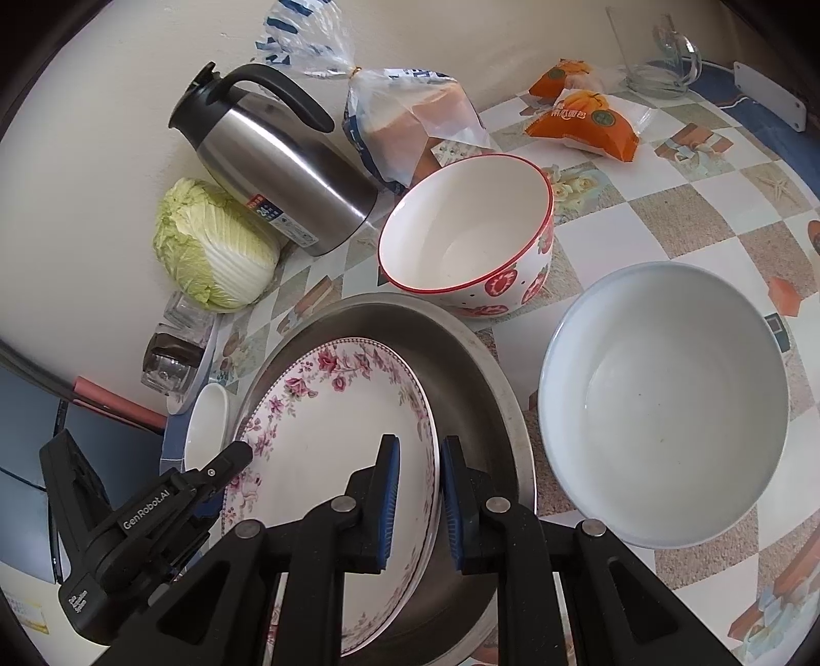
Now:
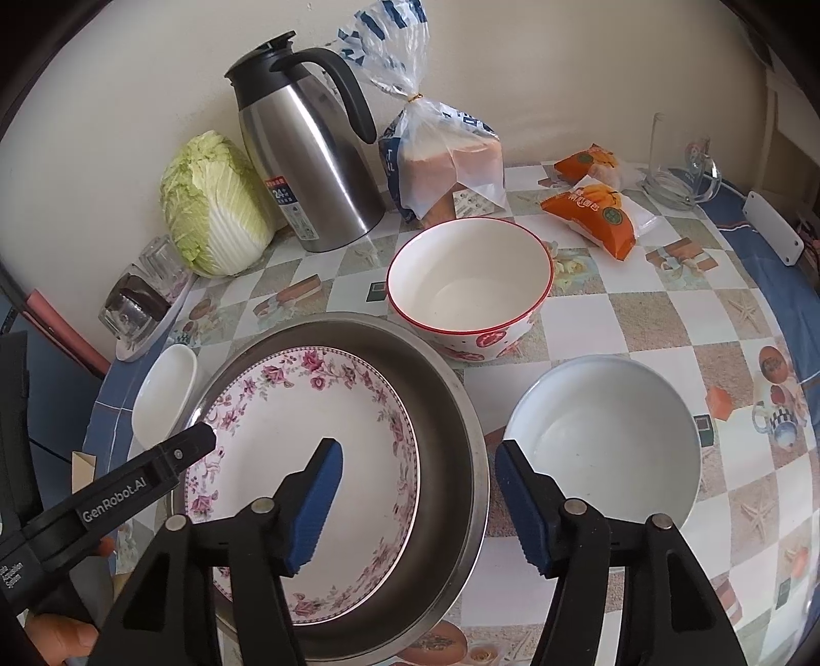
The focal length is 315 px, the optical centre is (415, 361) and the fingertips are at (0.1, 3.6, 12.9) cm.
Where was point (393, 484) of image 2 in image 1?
[422, 474]
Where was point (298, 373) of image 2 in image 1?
[319, 378]
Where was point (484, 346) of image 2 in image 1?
[498, 293]
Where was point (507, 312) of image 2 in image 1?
[512, 248]
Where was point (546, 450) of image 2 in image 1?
[599, 398]
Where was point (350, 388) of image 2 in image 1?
[369, 377]
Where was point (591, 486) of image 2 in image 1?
[662, 431]
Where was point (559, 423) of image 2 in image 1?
[607, 361]
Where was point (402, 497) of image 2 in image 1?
[429, 489]
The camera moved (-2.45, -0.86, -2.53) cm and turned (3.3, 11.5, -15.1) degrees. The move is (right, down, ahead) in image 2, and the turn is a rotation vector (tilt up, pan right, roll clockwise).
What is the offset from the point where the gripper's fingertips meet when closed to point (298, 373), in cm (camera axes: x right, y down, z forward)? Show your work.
Same point in image 1: (319, 378)
Lens distortion: small
With the camera's turn undone = (319, 378) rotated by (-3.3, -11.5, 15.1) degrees = (241, 362)
Disparity in x = 241 − 298 = -57 px
Pixels from centre = 241 − 415 = -174 px
Depth = (focal length × move right − pixels from centre × move ahead) / disparity = (315 × (-2.45) − (-174) × (-2.53)) / (-57) = (-771.75 − 440.22) / (-57) = -1211.97 / (-57) = 21.3 cm
Right of the camera ≈ -8.3 cm
Down from the camera ≈ 0.9 cm
Offset = (right, down, depth) − fingertips = (-8.3, 0.9, 21.3) − (0.1, 3.6, 12.9) = (-8.4, -2.7, 8.4) cm
Would the fingertips close on that exact spot? no
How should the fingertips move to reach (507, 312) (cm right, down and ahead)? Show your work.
Same point in image 1: (512, 248)
Lens distortion: too large to triangulate
Depth by eye ≈ 24.4 cm
Right of the camera ≈ 7.4 cm
Down from the camera ≈ -3.9 cm
Offset = (right, down, depth) − fingertips = (7.4, -3.9, 24.4) − (0.1, 3.6, 12.9) = (7.3, -7.5, 11.5) cm
Would the fingertips close on that exact spot? no
